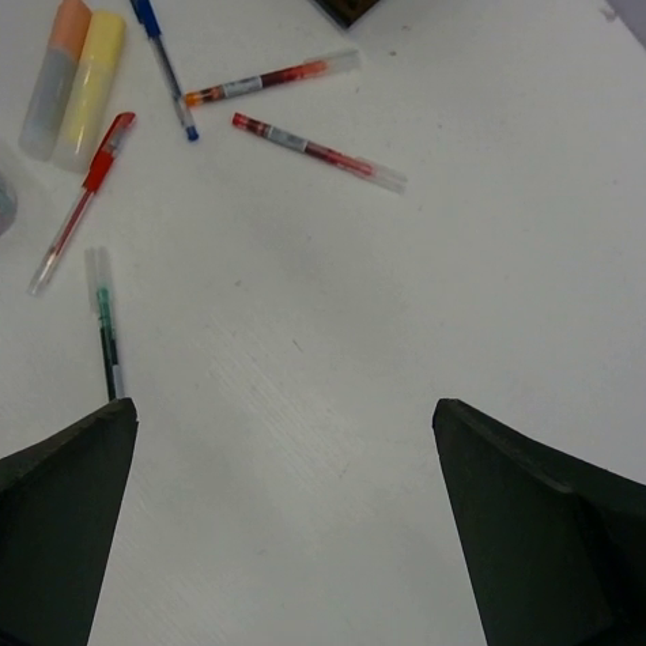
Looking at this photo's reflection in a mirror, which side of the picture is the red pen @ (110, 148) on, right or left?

right

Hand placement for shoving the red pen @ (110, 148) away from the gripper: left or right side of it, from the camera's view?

right

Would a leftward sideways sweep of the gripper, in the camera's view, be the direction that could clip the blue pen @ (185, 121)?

yes

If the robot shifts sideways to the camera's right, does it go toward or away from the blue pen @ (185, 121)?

away from

